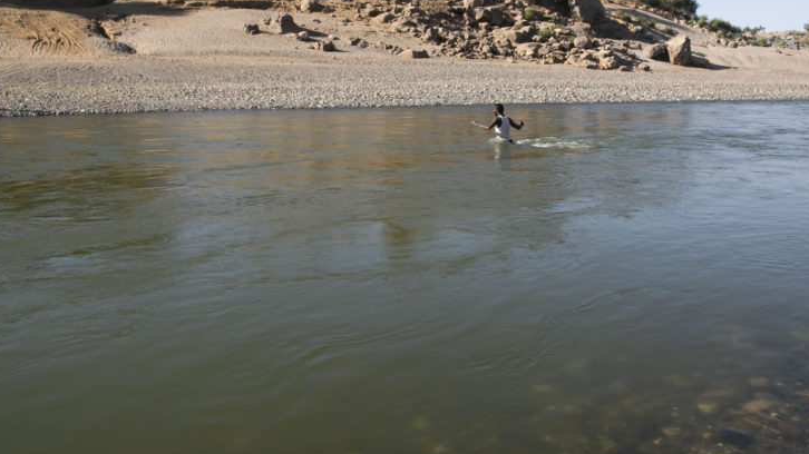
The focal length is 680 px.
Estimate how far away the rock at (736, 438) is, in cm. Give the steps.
Edges: (718, 433), (753, 442)
Physical size ≈ 20.8 cm
Size in pixels = sqrt((753 - 718)^2 + (442 - 433)^2) = 36 px
Distance from the camera = focal length * physical size / size in pixels = 680 * 20.8 / 36 = 392.9 cm
